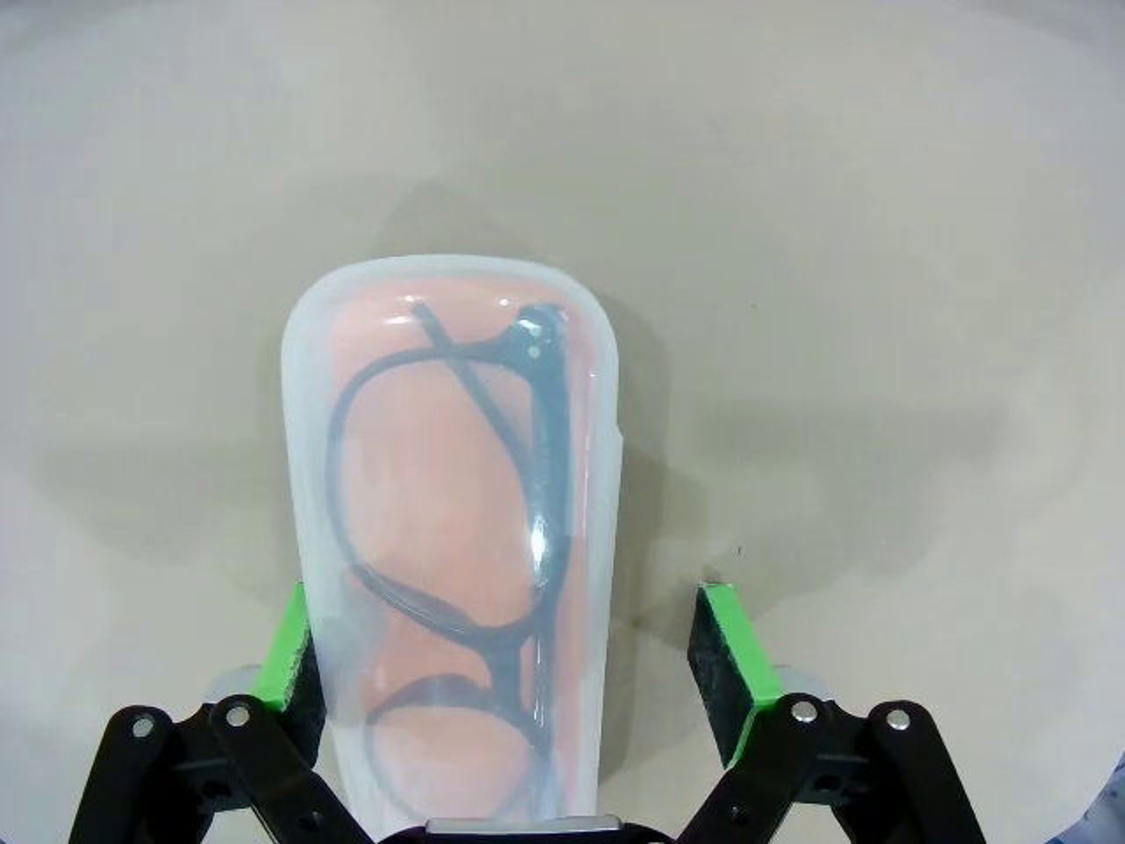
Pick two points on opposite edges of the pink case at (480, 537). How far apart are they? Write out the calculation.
True span ≈ 6.2 cm
Endpoints: (299, 554), (614, 526)
Span in the image = √((614 - 299)² + (554 - 526)²) = 316 px
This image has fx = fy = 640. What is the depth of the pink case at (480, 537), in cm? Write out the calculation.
Depth = focal length · true span / span in the image = 640 · 6.2 / 316 = 12.6 cm
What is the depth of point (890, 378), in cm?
13.5
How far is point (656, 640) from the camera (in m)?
0.152
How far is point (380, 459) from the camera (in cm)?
11.4
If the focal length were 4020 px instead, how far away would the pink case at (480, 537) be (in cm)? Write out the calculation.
Depth = focal length · true span / span in the image = 4020 · 6.2 / 316 = 78.9 cm
